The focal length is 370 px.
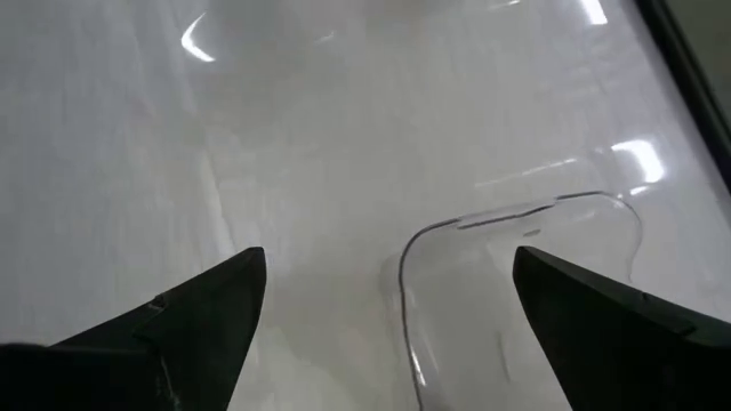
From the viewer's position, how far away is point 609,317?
7.1cm

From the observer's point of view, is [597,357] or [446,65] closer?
[597,357]

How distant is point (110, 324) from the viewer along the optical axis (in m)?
0.06

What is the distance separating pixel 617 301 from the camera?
0.231ft

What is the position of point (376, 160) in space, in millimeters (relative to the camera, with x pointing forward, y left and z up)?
(338, -11, 41)

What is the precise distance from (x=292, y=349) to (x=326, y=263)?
0.242 ft

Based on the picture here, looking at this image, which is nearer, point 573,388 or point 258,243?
point 573,388

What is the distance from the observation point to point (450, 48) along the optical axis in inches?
14.70

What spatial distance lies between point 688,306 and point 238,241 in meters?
0.43

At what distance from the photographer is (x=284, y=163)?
325 mm

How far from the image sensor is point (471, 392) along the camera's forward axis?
0.31m

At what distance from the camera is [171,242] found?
29.9 cm

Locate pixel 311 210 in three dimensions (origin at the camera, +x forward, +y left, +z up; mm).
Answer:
(320, 46, -5)

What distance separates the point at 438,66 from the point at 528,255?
308 mm

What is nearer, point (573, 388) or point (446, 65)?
point (573, 388)

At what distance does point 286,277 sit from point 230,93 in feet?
0.56

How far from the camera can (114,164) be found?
1.000 feet
